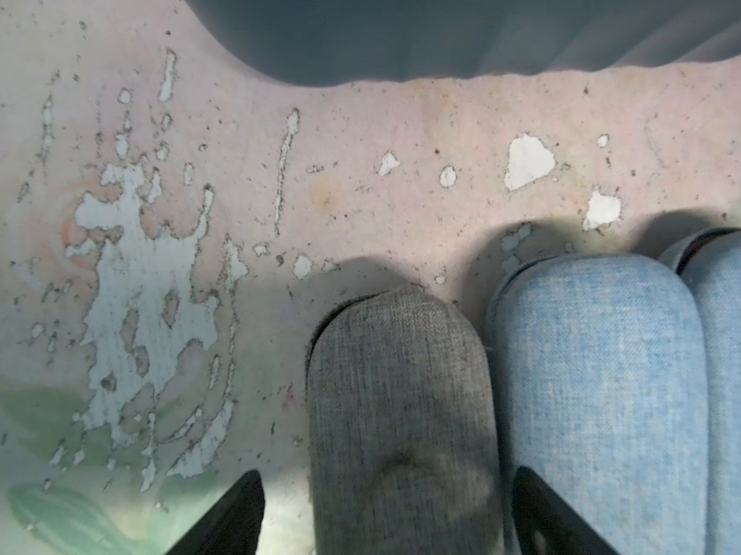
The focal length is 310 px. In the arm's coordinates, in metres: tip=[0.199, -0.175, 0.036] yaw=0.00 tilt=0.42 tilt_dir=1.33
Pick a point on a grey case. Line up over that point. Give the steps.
Grey case: pixel (400, 408)
Where the gripper would land: (388, 471)
Offset right in the picture ~ 0.004 m
Offset up in the picture ~ 0.020 m
Picture right, in the arm's axes = (cos(yaw), sin(yaw)) = (cos(0.00), sin(0.00)) = (1.000, 0.000)
Picture up, in the arm's axes = (-sin(yaw), cos(yaw)) = (0.000, 1.000)
Move = offset right * picture right + offset up * picture up = 0.004 * (1.000, 0.000) + 0.020 * (0.000, 1.000) = (0.004, 0.020) m
New position = tip + move = (0.199, -0.175) + (0.004, 0.020) = (0.203, -0.155) m
Distance to move = sqrt(0.004**2 + 0.020**2) = 0.02040 m
Lined up to begin with (within 0.02 m)? 0.02040 >= 0.02, so no
